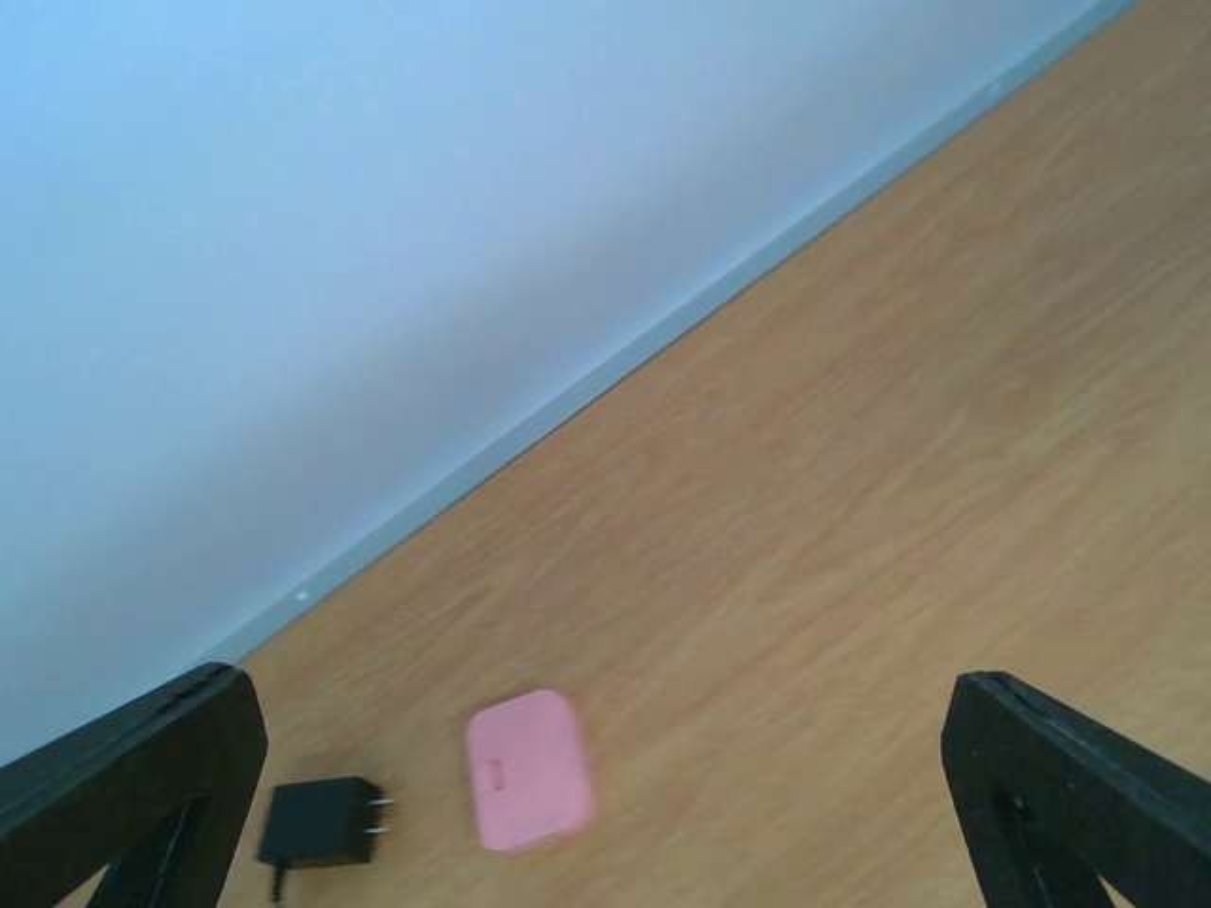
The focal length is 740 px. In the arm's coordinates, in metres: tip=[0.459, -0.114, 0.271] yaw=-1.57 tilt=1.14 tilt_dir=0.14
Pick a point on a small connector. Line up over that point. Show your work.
Small connector: at (326, 823)
Spot straight below the gripper: below the image
Error right in the image ≈ -0.209 m
Error up in the image ≈ 0.040 m
Image right, in the arm's axes = (cos(yaw), sin(yaw)) = (cos(-1.57), sin(-1.57)) = (0.001, -1.000)
Image up, in the arm's axes = (-sin(yaw), cos(yaw)) = (1.000, 0.001)
Move = error right × image right + error up × image up = -0.209 × (0.001, -1.000) + 0.040 × (1.000, 0.001) = (0.040, 0.209) m
New position = tip + move = (0.459, -0.114) + (0.040, 0.209) = (0.499, 0.095) m
Length of the move = √(0.040² + 0.209²) = 0.213 m
Already lined up (within 0.02 m)? 0.213 ≥ 0.02, so no
